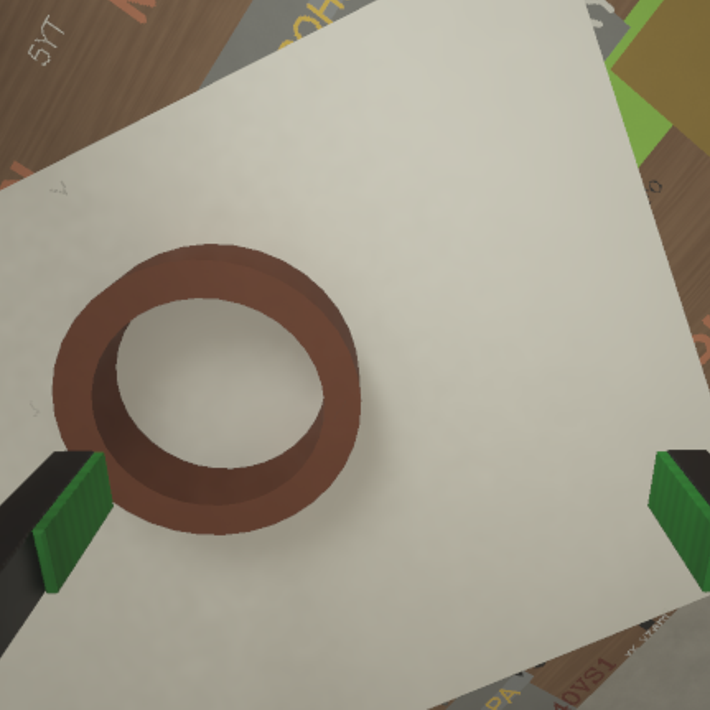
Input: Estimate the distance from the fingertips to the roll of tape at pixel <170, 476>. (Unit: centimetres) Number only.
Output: 13.3
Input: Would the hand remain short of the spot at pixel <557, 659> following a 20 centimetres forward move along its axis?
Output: nope
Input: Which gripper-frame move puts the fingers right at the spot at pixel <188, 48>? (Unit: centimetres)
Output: 6.0 left, then 8.4 up, then 10.8 forward
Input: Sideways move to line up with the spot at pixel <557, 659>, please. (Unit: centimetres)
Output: 8.0 right
